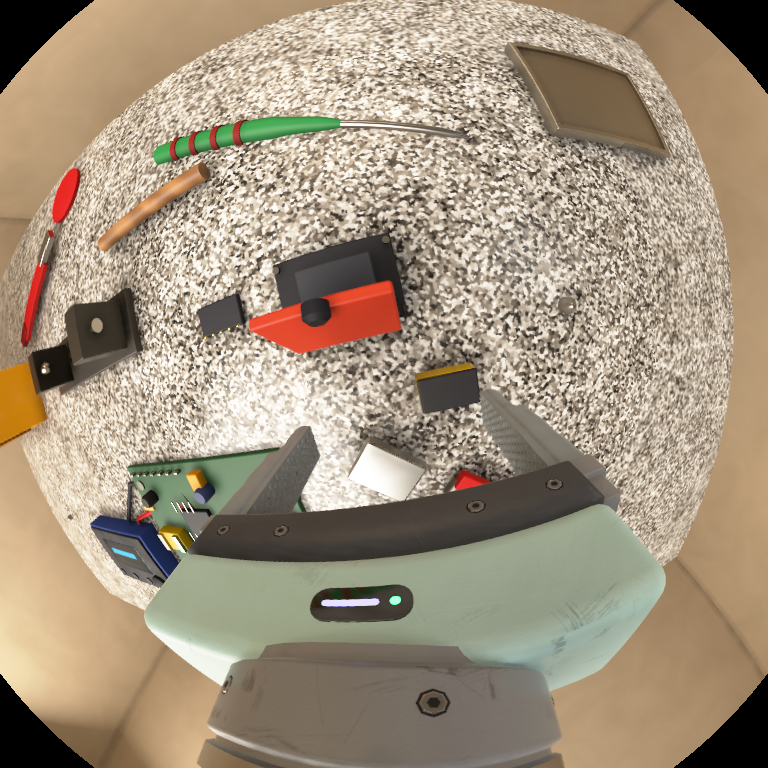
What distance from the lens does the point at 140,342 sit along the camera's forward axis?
25.2 centimetres

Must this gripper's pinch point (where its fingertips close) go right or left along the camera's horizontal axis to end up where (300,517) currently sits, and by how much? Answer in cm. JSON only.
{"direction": "left", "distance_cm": 3.1}

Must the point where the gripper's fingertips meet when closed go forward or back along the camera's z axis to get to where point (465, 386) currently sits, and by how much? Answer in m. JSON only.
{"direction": "forward", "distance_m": 0.043}

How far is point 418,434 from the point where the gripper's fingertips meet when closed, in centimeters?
8.9

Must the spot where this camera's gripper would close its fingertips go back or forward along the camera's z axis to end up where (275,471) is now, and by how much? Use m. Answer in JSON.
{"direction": "back", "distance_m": 0.055}

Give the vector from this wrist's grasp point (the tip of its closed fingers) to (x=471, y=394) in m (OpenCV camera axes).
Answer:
(0.063, -0.019, 0.044)

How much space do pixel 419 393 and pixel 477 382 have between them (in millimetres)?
48

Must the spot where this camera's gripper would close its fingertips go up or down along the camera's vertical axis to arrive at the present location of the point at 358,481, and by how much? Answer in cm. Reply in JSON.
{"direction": "down", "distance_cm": 6.2}

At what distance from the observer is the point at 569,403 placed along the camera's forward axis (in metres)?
0.25

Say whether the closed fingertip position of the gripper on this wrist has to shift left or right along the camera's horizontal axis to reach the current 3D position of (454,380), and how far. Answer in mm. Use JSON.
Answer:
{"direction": "right", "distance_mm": 48}

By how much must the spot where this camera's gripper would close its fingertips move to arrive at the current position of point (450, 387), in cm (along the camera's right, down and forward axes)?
(4.5, -2.4, 4.3)

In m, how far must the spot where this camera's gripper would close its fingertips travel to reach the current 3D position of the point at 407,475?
0.09

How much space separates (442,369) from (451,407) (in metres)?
0.03

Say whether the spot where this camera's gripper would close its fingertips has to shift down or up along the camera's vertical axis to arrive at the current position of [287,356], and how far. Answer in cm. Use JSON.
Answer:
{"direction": "up", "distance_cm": 5.2}

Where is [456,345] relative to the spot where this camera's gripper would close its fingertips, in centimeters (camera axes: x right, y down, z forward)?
(5.5, -6.0, 6.1)

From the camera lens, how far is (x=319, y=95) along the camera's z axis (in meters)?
0.18

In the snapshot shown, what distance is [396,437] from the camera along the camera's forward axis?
0.880 ft

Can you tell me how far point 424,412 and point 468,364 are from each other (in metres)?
0.06

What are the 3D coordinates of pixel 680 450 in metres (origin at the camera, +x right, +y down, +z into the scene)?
(0.445, 0.100, 0.263)

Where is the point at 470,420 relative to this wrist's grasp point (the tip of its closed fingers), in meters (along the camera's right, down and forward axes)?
(0.073, 0.007, 0.077)
